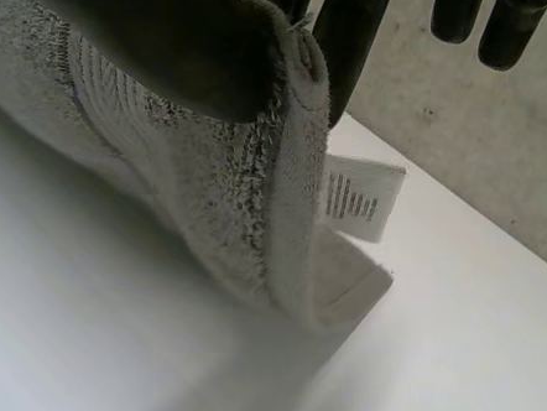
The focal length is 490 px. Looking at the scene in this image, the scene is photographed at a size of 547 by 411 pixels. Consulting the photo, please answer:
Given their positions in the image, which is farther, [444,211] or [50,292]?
[444,211]

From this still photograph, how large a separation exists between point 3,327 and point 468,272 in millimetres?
455

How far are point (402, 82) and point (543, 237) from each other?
29.9 cm

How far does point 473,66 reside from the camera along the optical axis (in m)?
0.648

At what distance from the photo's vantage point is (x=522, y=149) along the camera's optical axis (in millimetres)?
643

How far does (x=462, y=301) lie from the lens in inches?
19.76

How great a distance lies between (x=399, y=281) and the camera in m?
0.482

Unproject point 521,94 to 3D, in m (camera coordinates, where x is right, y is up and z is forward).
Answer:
(0.335, 0.149, 0.625)

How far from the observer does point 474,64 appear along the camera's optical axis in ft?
2.123

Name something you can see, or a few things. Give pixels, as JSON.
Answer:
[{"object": "white care label", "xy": [359, 198]}]

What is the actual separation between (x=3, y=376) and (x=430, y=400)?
0.301m

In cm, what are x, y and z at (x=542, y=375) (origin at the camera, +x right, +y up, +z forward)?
(26.3, -16.7, 46.9)

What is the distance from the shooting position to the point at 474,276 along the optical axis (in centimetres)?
55.1

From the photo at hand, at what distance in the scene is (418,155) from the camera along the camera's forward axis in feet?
2.380

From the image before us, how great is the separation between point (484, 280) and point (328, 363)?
0.885ft

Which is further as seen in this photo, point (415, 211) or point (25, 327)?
point (415, 211)

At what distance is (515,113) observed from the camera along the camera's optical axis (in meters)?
0.636

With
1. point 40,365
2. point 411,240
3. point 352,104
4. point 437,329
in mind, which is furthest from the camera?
point 352,104
